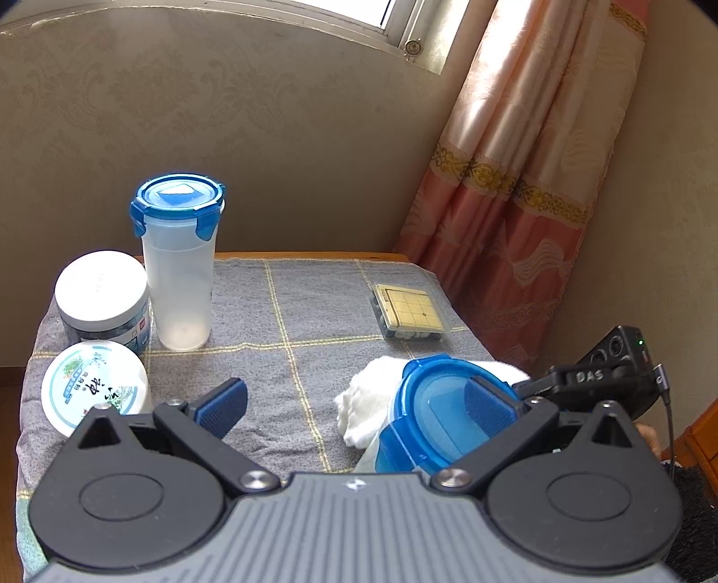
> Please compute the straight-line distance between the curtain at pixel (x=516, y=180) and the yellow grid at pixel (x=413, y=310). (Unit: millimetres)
506 millimetres.
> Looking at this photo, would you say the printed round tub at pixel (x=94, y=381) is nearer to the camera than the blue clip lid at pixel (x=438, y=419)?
No.
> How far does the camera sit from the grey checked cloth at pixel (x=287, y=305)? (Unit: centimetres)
41.4 centimetres.
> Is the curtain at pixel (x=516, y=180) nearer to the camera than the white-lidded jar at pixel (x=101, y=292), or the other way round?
The white-lidded jar.
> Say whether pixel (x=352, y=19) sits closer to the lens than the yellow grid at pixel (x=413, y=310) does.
No.
